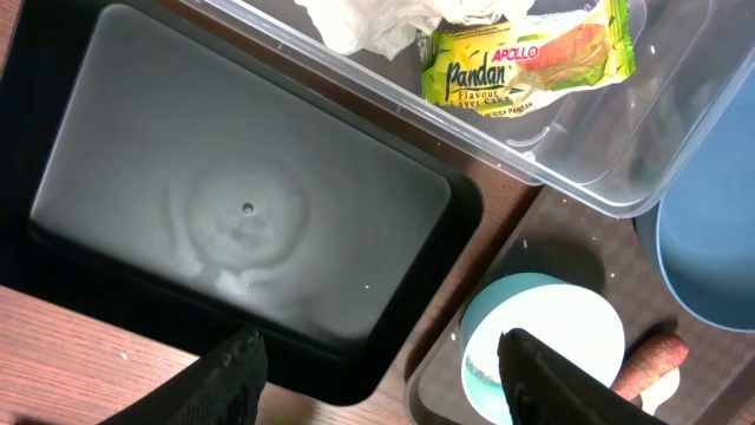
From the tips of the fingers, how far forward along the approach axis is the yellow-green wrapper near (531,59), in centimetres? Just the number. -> 19.4
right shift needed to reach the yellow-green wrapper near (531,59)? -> Yes.
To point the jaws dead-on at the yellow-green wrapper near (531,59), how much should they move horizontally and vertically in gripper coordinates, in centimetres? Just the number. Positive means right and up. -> 9.8, 5.3
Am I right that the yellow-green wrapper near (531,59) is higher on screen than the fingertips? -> Yes.
